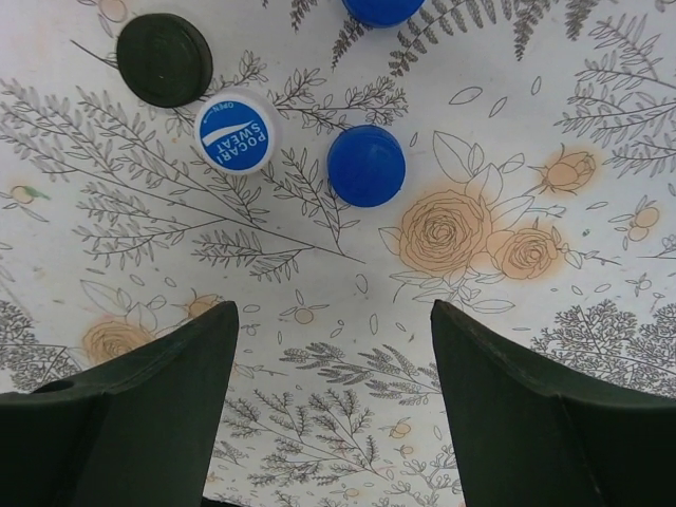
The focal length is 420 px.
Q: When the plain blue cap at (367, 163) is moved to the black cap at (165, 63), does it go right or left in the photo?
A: left
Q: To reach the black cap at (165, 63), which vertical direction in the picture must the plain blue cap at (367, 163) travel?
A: up
